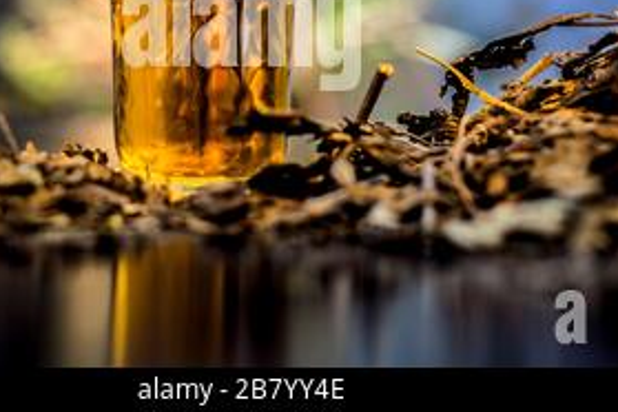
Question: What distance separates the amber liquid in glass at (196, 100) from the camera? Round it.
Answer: 57 cm

